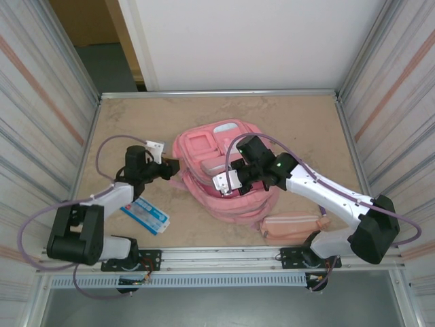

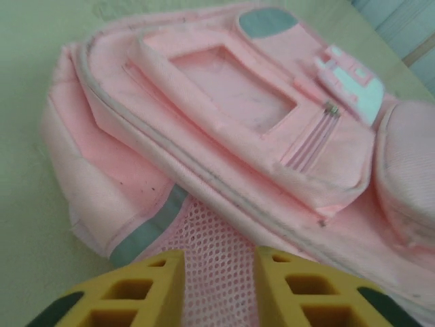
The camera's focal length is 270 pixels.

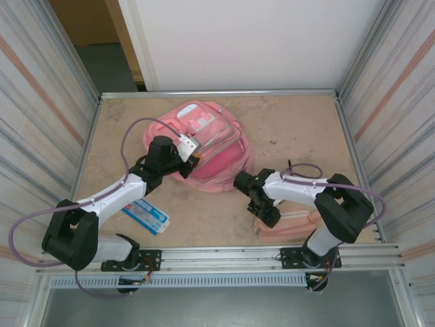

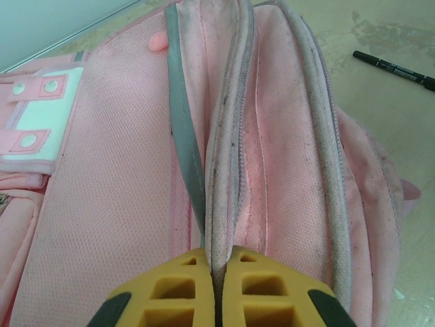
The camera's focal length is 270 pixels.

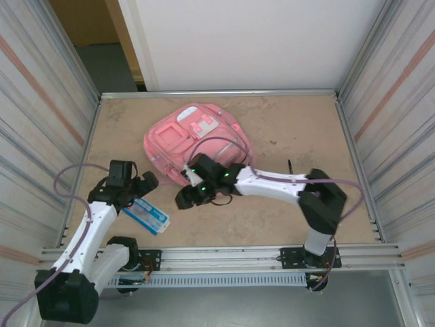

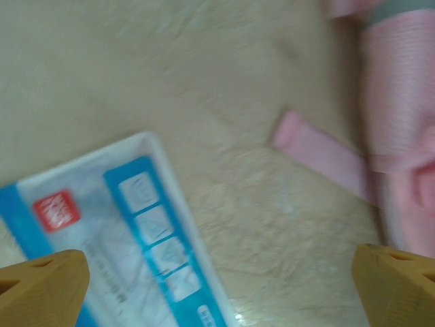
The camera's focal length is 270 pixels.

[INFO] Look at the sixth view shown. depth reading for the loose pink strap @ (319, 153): 18.5 cm.
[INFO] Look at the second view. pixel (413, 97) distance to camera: 52.8 cm.
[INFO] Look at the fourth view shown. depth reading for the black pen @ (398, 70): 34.6 cm.
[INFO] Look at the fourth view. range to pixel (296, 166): 10.3 cm.
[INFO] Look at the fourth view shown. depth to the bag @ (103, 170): 17.4 cm.
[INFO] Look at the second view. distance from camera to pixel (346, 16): 60.6 cm.
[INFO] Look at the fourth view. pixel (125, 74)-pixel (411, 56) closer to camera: Pixel (125, 74).
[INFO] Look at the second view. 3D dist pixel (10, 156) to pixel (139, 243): 12.0 cm.
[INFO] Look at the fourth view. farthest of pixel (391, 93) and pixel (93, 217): Pixel (391, 93).
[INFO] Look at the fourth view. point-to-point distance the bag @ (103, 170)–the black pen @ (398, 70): 38.1 cm.
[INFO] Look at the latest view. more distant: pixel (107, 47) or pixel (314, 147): Pixel (314, 147).
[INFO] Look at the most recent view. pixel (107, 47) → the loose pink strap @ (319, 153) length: 14.9 cm.
